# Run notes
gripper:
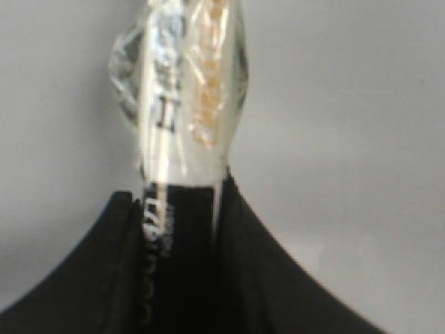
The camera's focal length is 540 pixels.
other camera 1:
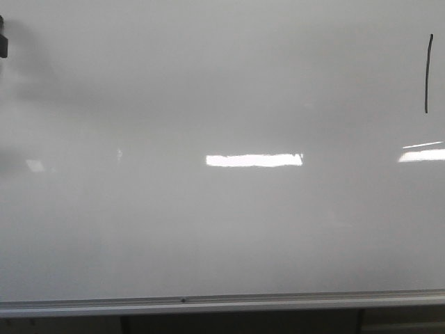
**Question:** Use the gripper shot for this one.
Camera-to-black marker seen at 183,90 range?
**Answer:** 10.2 centimetres

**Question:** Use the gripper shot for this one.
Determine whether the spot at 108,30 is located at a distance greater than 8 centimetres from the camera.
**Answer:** Yes

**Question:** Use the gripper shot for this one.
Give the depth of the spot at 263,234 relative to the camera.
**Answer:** 10.3 centimetres

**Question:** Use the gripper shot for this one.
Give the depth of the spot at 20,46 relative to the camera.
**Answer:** 12.4 centimetres

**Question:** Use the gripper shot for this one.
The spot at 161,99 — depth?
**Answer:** 10.2 centimetres

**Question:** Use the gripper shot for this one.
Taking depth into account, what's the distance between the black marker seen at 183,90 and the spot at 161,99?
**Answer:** 0.5 centimetres

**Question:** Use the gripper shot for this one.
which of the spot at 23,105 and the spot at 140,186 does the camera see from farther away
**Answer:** The spot at 140,186

